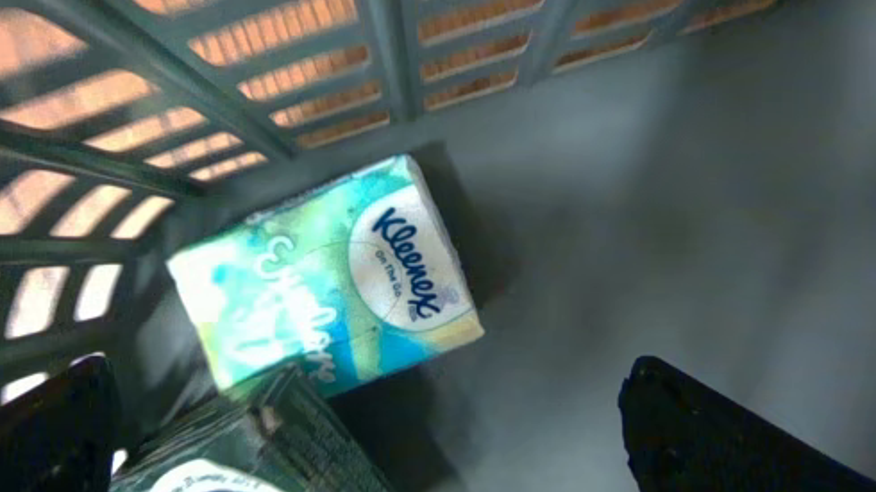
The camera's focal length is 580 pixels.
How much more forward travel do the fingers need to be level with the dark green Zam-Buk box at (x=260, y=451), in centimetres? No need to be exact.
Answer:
Looks like 2 centimetres.
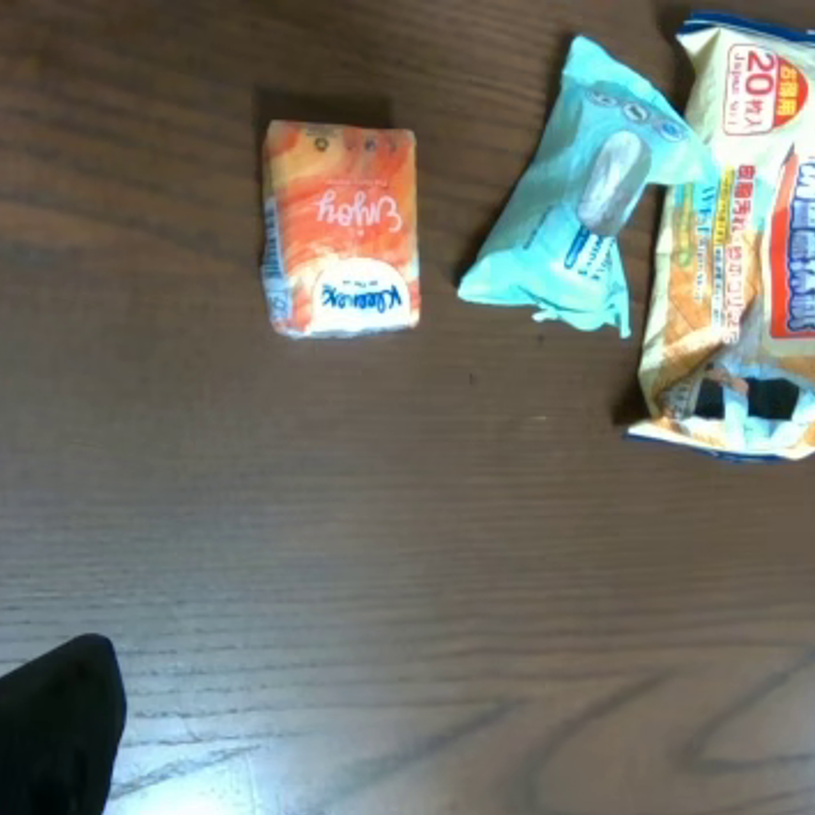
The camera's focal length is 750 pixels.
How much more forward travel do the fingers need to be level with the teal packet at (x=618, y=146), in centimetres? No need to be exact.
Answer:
Looks like 24 centimetres.
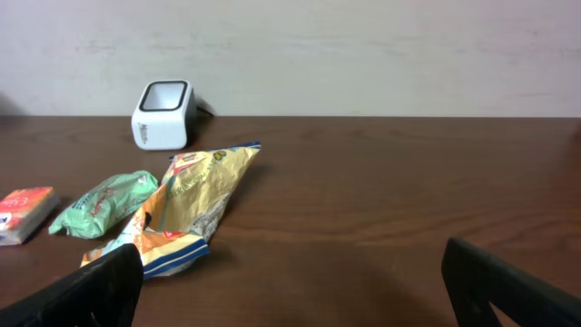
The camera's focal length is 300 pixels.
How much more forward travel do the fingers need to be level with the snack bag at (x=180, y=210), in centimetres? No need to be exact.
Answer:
Looks like 20 centimetres.
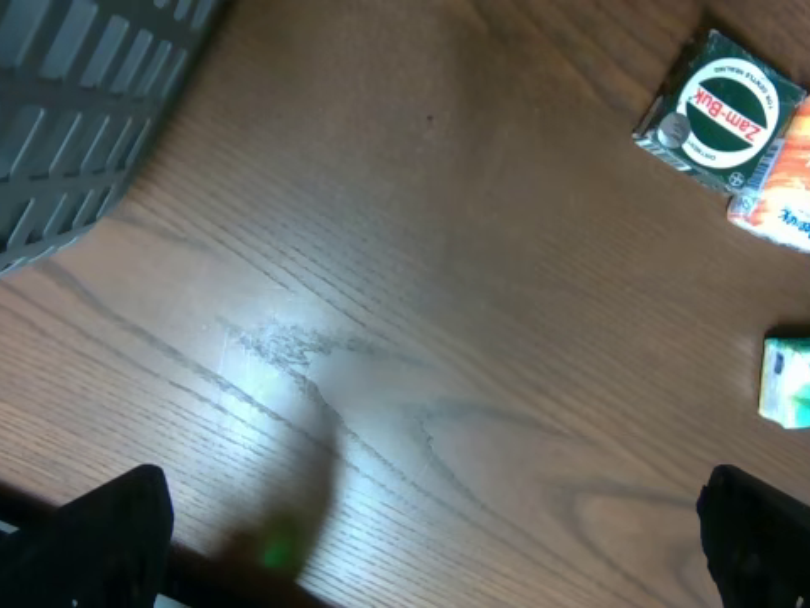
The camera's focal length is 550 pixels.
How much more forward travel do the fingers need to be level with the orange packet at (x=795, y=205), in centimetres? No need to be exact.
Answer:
Looks like 22 centimetres.
